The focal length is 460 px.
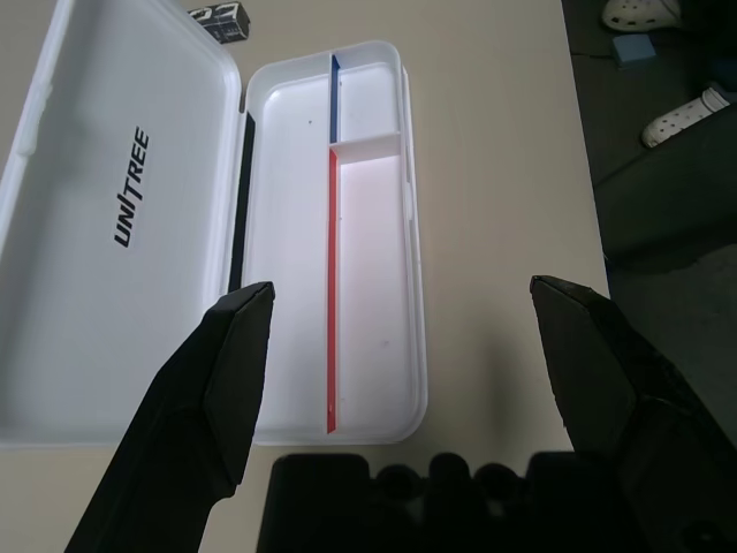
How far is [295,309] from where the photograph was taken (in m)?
0.204

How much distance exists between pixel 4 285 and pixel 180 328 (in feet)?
0.214

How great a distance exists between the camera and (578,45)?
1090 mm

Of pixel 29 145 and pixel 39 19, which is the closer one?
pixel 29 145

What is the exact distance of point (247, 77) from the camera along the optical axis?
0.271 meters

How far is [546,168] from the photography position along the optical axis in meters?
0.203

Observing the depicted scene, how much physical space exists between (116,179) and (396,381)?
135 mm

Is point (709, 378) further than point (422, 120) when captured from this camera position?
Yes

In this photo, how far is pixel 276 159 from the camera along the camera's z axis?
0.237 m

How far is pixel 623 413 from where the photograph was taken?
76mm

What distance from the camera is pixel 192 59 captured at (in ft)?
0.716

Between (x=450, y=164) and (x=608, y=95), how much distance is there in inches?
40.28

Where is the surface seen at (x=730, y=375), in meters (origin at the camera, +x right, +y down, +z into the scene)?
(0.619, 0.170, 0.766)

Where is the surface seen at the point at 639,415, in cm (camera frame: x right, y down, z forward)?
(4.4, 2.3, 7.3)

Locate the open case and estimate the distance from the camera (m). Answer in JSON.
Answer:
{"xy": [335, 230], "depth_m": 0.213}

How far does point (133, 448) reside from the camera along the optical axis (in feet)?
0.230

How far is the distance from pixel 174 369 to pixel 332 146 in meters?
0.159

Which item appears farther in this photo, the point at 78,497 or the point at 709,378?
the point at 709,378
